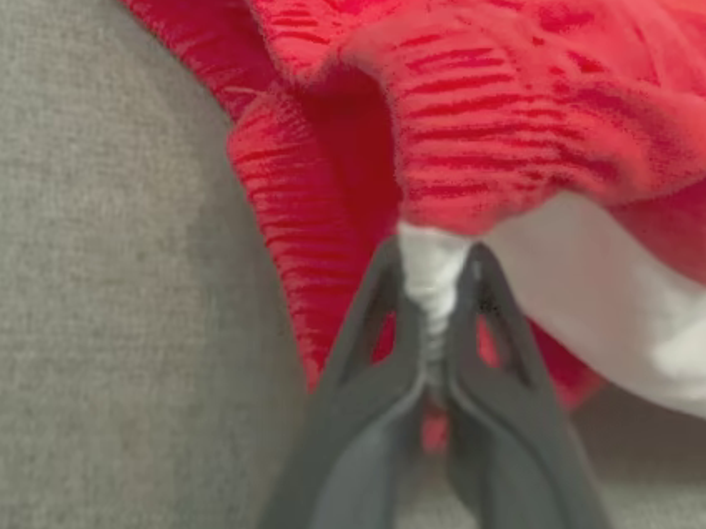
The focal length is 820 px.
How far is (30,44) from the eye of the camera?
189mm

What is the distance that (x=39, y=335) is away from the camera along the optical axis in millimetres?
145

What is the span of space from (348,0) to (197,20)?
45 millimetres

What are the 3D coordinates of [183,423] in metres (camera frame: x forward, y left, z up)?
(0.145, 0.029, -0.027)

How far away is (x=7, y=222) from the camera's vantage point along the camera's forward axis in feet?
0.513

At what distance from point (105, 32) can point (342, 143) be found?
3.41 inches

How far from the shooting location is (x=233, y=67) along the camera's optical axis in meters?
0.197

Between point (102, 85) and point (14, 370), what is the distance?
0.077 meters

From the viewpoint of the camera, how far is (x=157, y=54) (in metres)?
0.204

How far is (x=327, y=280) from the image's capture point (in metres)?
0.143

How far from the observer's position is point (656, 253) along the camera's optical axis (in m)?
0.125

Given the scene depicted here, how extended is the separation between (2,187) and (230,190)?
4.6 centimetres

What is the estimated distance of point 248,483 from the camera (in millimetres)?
142

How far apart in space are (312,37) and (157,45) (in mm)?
63

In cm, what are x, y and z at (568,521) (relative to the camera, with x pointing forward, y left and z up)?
(6.6, -1.8, -2.1)

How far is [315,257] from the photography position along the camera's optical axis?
5.72 inches

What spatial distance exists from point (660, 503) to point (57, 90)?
0.520ft

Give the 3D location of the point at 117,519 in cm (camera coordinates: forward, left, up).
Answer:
(13.1, 3.6, -4.0)
